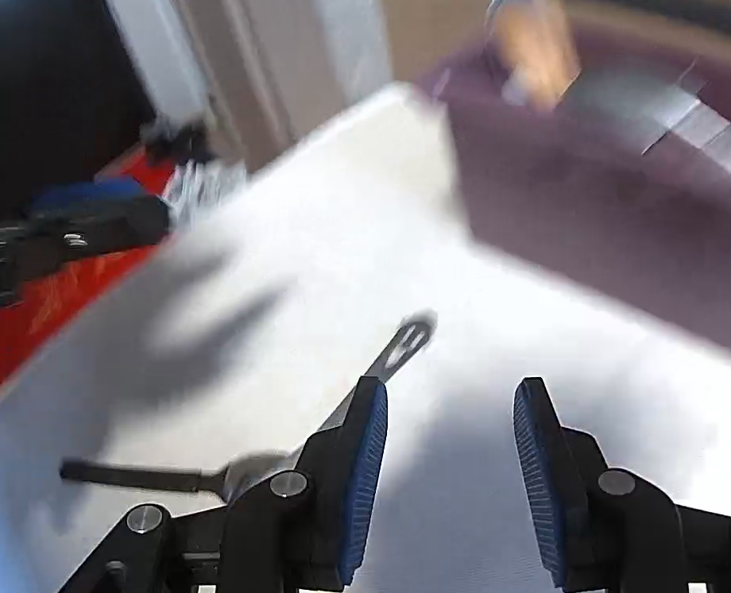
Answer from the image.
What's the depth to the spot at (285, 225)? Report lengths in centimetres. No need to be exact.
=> Maybe 31 centimetres.
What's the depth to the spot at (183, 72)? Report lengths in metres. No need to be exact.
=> That's 1.50 metres.
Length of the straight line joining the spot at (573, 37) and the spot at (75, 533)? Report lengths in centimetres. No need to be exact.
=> roughly 36 centimetres
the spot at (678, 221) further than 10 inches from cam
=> No.
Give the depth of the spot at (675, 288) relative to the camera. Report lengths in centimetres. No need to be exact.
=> I'd estimate 17 centimetres.
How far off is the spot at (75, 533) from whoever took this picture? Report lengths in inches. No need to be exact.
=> Somewhere near 8 inches.
